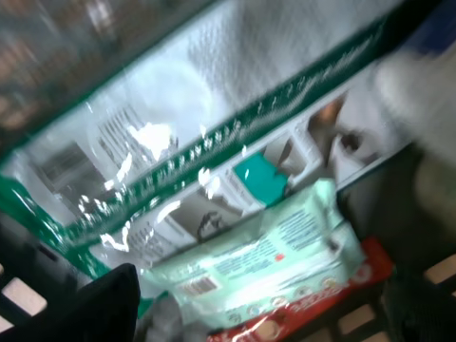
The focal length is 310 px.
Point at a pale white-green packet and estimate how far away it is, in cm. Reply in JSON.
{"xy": [288, 255], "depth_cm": 19.1}
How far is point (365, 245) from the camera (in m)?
0.223
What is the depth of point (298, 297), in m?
0.215
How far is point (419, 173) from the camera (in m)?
0.202
